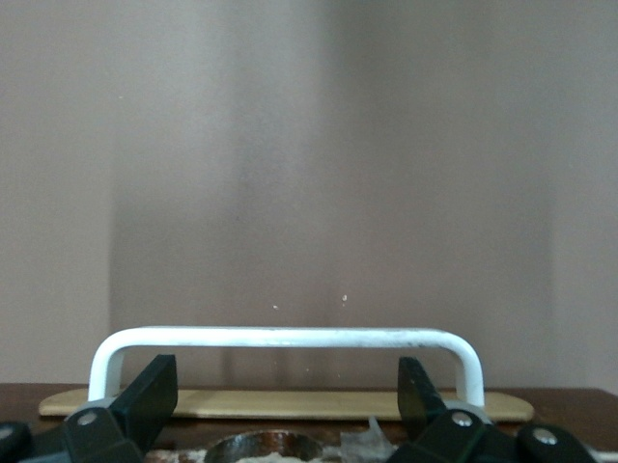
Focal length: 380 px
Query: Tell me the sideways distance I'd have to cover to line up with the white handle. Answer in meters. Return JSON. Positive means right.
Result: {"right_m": -0.079}
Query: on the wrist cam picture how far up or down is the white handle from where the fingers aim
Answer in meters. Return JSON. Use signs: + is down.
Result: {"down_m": -0.005}
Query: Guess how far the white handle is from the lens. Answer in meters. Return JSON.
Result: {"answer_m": 0.161}
